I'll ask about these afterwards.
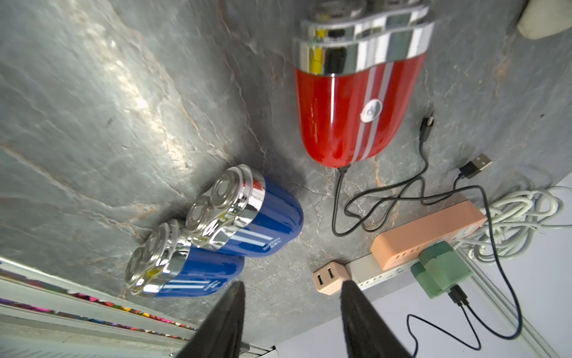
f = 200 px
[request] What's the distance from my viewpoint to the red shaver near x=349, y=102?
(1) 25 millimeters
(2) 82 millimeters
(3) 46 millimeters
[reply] (2) 82 millimeters
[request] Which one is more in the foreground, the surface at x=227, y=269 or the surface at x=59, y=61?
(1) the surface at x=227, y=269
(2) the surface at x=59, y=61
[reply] (2) the surface at x=59, y=61
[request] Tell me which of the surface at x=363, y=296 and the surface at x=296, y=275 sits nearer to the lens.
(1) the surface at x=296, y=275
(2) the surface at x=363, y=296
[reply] (2) the surface at x=363, y=296
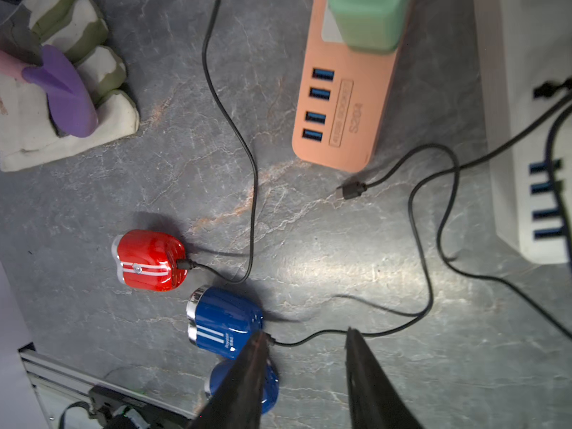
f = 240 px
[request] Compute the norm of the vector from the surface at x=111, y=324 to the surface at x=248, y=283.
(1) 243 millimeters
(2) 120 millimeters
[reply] (1) 243 millimeters
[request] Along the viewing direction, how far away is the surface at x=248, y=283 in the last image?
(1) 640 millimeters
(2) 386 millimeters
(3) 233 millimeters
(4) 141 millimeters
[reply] (3) 233 millimeters
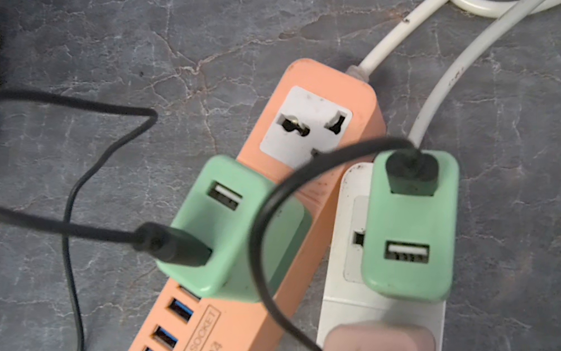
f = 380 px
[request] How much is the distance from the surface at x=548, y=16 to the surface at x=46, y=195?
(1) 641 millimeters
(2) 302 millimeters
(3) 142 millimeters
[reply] (2) 302 millimeters
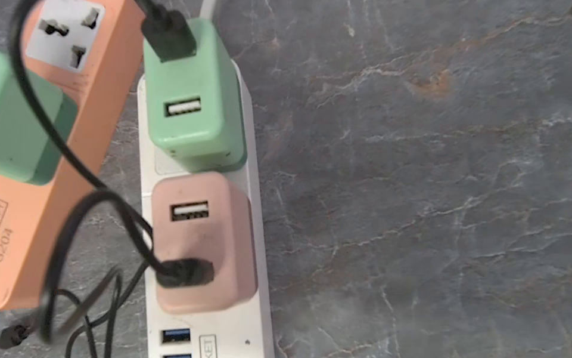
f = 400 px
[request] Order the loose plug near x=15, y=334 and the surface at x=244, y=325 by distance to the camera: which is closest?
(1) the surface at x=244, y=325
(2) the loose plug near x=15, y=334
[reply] (1) the surface at x=244, y=325
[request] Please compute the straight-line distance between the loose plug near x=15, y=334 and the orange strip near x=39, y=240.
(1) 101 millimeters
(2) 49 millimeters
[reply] (2) 49 millimeters
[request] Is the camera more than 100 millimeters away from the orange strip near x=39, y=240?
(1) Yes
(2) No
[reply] (1) Yes
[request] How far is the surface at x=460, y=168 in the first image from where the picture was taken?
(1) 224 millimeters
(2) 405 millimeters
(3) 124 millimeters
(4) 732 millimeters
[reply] (1) 224 millimeters
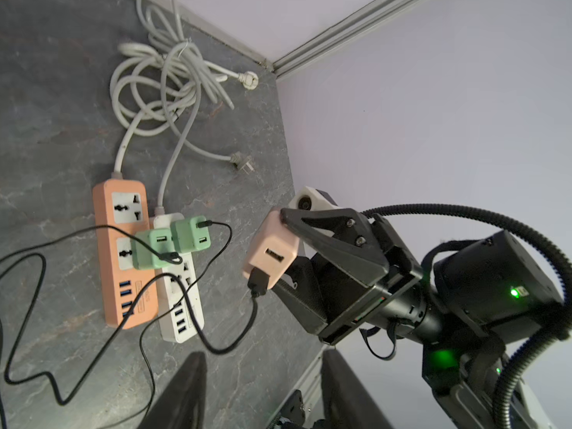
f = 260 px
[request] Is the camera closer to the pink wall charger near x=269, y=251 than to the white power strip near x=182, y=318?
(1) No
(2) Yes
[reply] (2) Yes
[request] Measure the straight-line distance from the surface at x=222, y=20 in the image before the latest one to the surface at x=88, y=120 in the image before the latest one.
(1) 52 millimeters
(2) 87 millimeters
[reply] (2) 87 millimeters
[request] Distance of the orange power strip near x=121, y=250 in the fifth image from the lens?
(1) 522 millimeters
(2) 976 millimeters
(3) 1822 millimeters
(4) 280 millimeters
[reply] (4) 280 millimeters
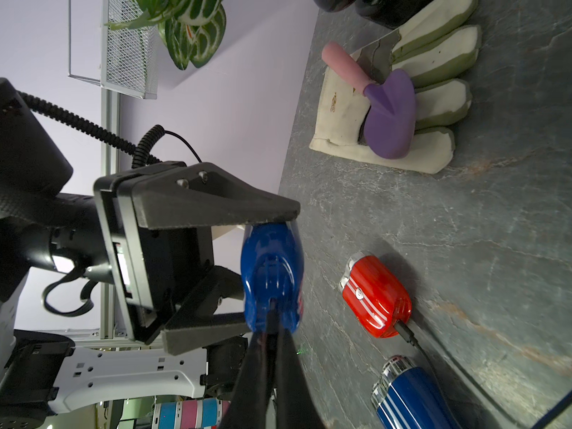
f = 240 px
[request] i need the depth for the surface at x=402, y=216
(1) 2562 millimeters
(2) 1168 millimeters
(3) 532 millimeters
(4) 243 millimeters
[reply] (4) 243 millimeters
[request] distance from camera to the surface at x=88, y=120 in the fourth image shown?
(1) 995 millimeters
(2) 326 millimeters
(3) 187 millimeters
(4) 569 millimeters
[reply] (3) 187 millimeters
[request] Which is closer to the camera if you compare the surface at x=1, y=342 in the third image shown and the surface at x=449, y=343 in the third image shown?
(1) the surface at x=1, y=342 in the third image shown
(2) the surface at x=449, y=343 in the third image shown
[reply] (2) the surface at x=449, y=343 in the third image shown
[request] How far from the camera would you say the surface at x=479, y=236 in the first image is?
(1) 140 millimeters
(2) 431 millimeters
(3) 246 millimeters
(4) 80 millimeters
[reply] (2) 431 millimeters
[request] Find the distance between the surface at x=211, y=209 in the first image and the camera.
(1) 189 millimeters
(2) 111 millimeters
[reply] (2) 111 millimeters
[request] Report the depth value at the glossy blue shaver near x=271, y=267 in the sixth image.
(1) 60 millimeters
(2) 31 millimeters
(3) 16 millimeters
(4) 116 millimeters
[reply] (4) 116 millimeters
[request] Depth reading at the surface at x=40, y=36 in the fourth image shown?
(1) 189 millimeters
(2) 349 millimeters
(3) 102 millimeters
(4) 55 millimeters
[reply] (1) 189 millimeters
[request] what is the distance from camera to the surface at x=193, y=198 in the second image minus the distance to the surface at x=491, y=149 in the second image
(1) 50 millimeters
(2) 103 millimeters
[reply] (2) 103 millimeters
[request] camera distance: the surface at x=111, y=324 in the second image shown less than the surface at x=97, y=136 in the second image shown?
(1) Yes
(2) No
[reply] (2) No
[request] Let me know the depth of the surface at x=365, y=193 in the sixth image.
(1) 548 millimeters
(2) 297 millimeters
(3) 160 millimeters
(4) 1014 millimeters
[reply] (2) 297 millimeters
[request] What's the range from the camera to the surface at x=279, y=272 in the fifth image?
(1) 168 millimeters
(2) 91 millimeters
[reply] (1) 168 millimeters
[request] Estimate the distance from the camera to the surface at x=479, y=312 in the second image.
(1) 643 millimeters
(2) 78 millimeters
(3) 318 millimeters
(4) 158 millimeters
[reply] (4) 158 millimeters
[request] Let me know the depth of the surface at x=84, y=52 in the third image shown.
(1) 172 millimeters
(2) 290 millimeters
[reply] (2) 290 millimeters
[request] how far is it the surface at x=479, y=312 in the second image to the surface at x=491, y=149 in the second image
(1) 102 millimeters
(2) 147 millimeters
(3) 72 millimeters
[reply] (1) 102 millimeters
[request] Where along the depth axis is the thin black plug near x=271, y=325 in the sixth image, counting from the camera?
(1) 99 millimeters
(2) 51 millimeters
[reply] (1) 99 millimeters
